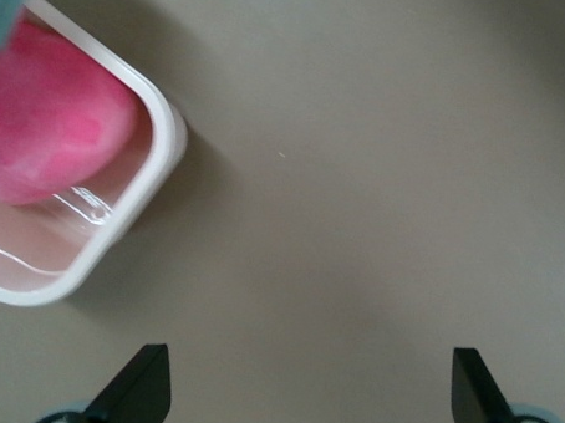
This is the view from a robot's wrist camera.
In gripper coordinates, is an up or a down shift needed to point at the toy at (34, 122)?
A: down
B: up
B: up
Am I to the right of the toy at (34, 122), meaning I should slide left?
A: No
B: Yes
B: Yes
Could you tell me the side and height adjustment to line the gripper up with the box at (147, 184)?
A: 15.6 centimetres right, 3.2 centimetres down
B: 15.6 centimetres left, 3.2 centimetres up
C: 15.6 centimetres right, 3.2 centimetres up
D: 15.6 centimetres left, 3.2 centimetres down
B: 15.6 centimetres left, 3.2 centimetres up
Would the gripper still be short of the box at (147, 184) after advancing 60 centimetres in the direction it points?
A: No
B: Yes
A: No
